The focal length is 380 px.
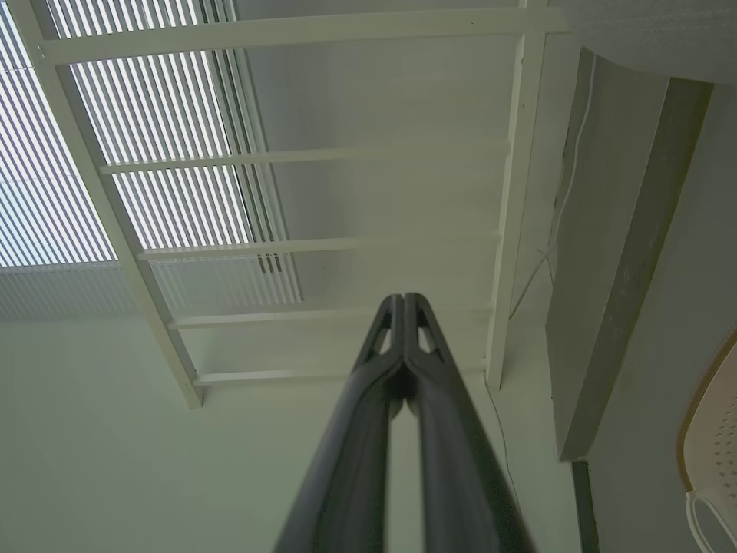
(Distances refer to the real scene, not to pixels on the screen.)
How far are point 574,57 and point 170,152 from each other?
36.30 inches

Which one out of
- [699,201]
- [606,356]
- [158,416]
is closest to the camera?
[699,201]

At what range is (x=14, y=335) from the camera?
1.170 meters

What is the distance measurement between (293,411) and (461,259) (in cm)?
64.5

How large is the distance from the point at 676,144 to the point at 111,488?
150.9cm

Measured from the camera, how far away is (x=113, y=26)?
0.718 m

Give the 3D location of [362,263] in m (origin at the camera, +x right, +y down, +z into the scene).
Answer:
(-0.013, -0.040, 1.113)

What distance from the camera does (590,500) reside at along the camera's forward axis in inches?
37.40

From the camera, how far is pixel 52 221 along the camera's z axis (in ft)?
3.539

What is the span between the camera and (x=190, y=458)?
1.045 meters

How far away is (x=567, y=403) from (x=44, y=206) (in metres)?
1.498

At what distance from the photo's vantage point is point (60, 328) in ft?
3.830

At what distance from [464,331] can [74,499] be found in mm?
1176

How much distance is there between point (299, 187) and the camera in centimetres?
101.5

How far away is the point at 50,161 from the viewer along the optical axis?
0.984 m

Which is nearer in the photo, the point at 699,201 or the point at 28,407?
the point at 699,201

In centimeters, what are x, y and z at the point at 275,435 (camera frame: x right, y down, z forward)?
(-25.1, 43.8, 104.6)

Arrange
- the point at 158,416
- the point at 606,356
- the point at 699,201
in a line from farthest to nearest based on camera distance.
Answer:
1. the point at 158,416
2. the point at 606,356
3. the point at 699,201

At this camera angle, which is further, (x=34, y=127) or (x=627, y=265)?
(x=34, y=127)

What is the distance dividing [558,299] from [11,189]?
150.0 cm

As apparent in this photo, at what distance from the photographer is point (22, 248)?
1.131 metres

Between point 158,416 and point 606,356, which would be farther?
point 158,416

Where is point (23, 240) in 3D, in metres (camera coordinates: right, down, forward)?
(-1.001, -0.104, 1.113)
